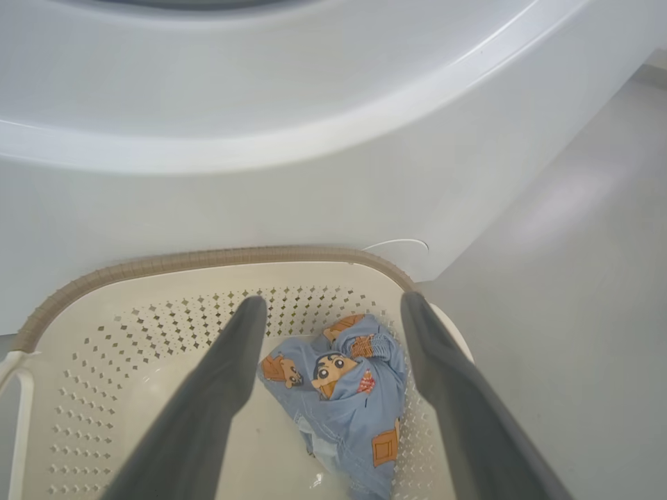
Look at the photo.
1. Along the viewing direction, how far away is point (x=103, y=210)? I need it in meters. Roughly is fine. Reply in plain English.
0.21 meters or so.
2. Tell me: point (x=322, y=46) or the garment at (x=344, y=389), which is nearer the camera? Reply in plain English.
The nearer one is point (x=322, y=46).
3. From where the camera sits, does point (x=385, y=405) lie nearer than point (x=160, y=364)?
Yes.
